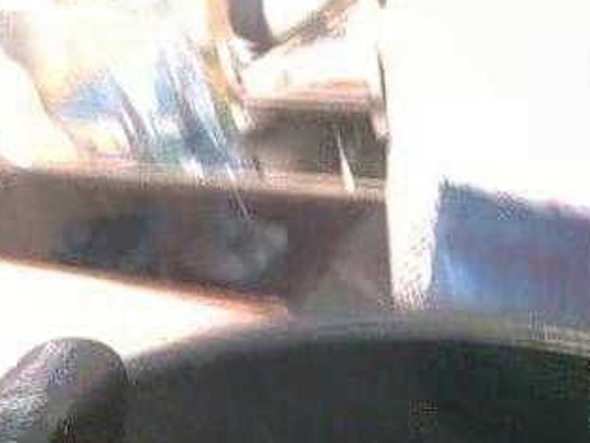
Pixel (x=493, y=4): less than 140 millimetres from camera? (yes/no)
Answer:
No.
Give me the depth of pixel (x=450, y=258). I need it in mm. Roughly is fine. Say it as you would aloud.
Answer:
Three hundred seventy-seven millimetres.
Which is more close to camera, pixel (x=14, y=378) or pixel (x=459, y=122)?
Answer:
Pixel (x=14, y=378).
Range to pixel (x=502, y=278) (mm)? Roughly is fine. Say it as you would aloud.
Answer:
Three hundred sixty millimetres.
